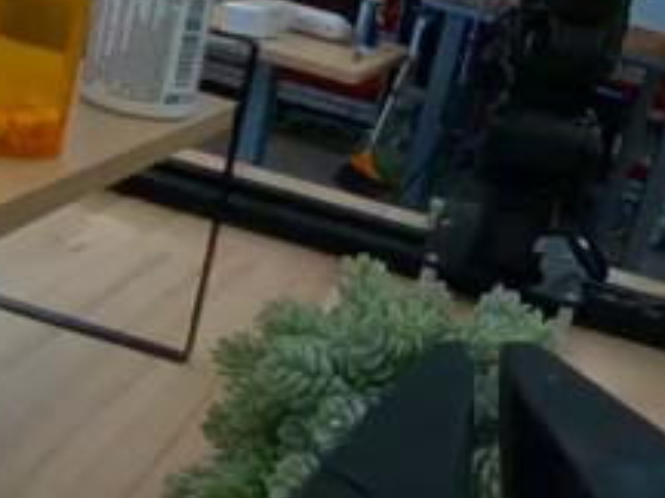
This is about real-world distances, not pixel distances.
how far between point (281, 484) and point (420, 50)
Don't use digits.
two hundred fifty centimetres
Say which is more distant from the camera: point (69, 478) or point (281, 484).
point (69, 478)
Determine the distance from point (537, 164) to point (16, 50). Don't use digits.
forty-seven centimetres
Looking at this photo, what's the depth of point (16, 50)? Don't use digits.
thirty-three centimetres
